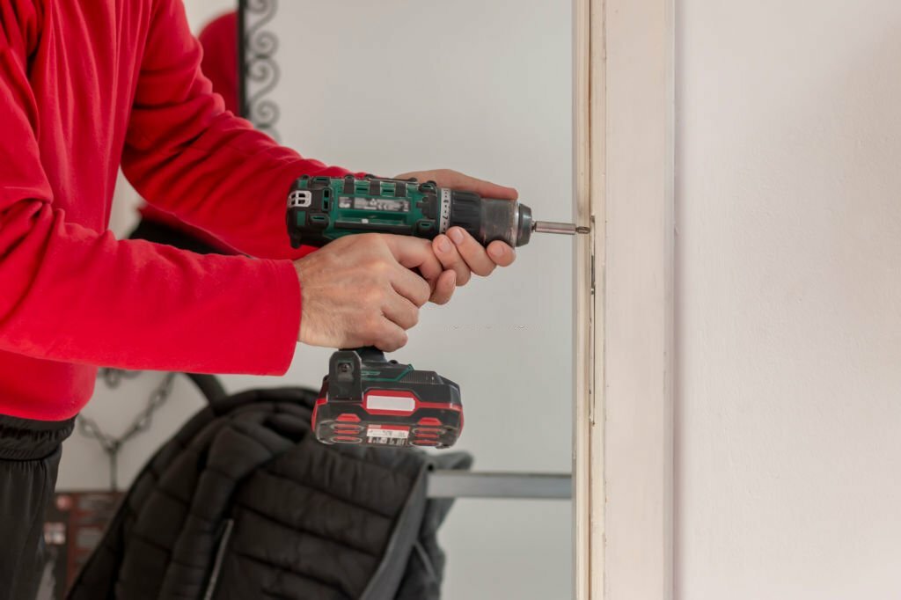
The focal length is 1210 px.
Looking at the drill battery pack at pixel (x=384, y=404) and the sweatshirt cuff at pixel (x=284, y=315), the one that is larger in reality is the drill battery pack.
The width of the drill battery pack at pixel (x=384, y=404) is 0.068 m.
Side to side, the width of the cordless drill at pixel (x=366, y=372) is about 0.215 m.
Side to side, the width of the drill bit at pixel (x=559, y=228) is about 0.008 m.
The drill bit at pixel (x=559, y=228) has a depth from the camera of 1.023 m.
